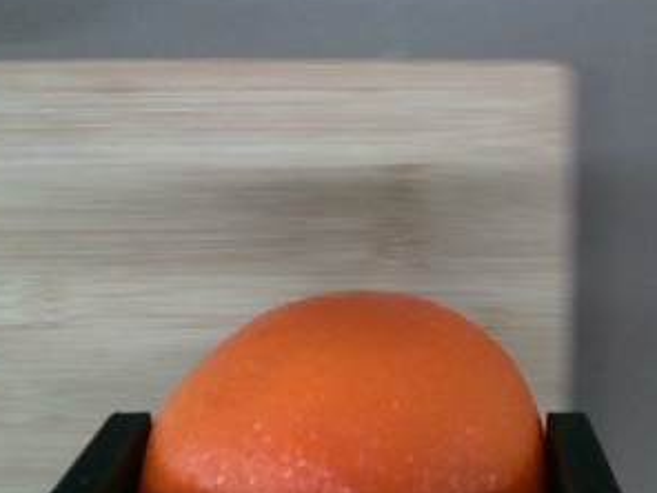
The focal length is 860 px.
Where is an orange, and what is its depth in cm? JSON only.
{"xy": [342, 483], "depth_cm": 12.5}
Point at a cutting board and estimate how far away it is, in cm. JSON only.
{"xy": [96, 216], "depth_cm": 29.2}
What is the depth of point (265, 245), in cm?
29.4
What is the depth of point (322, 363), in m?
0.140
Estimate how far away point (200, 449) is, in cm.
13.2
